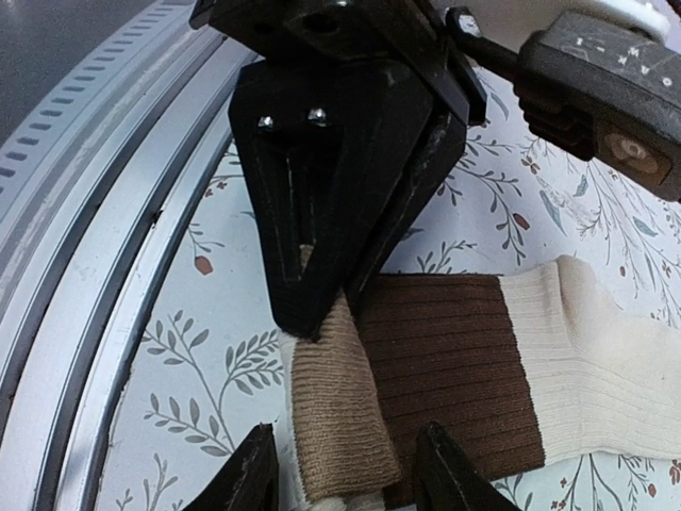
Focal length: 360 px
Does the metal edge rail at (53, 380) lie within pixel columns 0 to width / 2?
yes
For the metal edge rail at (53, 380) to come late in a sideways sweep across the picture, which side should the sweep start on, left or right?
right
